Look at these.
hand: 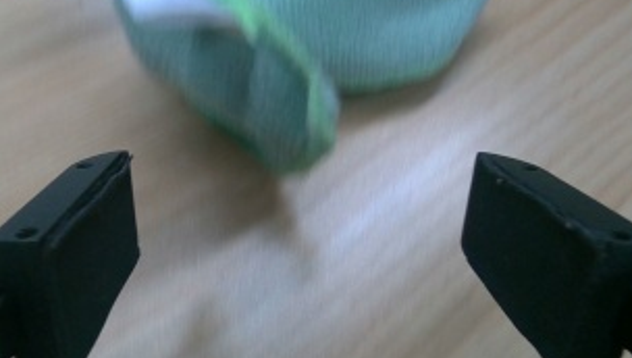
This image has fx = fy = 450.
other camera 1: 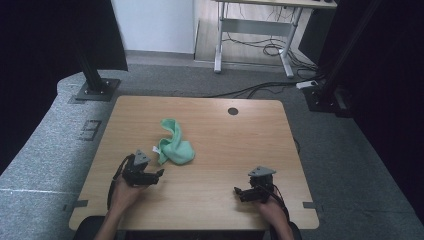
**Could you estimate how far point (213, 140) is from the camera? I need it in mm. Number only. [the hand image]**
164

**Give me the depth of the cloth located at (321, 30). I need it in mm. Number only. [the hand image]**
145

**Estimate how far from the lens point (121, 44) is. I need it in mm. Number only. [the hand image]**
186

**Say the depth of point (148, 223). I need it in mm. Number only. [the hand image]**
146

